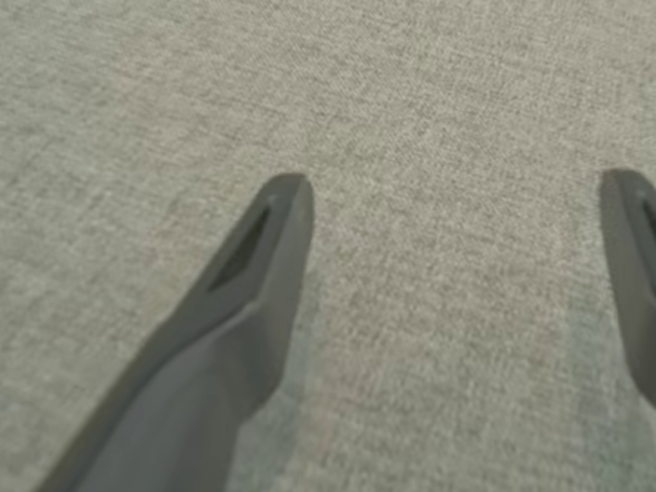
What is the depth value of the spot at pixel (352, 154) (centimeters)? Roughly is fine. 13 cm.
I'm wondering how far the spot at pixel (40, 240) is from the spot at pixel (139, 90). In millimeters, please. It's about 35 mm.
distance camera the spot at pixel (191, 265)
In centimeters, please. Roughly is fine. 12 cm or so.
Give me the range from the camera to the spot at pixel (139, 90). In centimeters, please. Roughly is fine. Around 14 cm.
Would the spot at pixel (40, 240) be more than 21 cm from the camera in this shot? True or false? false
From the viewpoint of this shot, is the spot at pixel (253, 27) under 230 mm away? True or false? true
